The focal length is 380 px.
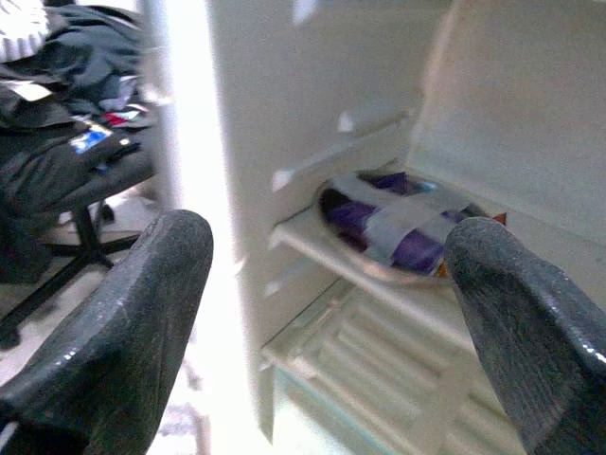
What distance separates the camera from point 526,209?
1.444ft

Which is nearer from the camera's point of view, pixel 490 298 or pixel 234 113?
pixel 490 298

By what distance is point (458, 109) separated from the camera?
17.70 inches

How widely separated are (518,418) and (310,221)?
0.951 ft

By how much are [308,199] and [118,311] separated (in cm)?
31.3

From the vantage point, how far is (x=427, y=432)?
37.1 centimetres

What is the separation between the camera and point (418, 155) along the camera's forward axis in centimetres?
50.3

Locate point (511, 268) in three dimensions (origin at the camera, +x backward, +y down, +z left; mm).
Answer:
(-74, 9, -41)

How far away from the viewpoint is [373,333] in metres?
0.464

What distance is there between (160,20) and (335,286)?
39.0cm

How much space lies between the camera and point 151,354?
0.066 meters

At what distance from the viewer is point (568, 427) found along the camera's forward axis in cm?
6.0

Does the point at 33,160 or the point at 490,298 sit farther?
the point at 33,160

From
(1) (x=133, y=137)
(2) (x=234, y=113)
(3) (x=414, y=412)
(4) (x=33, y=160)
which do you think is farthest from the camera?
(1) (x=133, y=137)

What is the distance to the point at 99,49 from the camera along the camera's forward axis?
80.1cm

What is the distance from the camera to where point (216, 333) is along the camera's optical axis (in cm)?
36.2

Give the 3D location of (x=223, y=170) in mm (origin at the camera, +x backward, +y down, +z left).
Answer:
(-270, -38, 55)

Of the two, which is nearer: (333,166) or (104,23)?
(333,166)

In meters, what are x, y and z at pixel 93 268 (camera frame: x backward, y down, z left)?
(-1.147, 0.137, 0.628)

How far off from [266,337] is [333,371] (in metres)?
0.085

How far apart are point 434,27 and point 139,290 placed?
0.451 m

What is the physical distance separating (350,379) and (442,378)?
0.339 feet

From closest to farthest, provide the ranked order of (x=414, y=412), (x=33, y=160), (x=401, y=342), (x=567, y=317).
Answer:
(x=567, y=317) < (x=414, y=412) < (x=401, y=342) < (x=33, y=160)
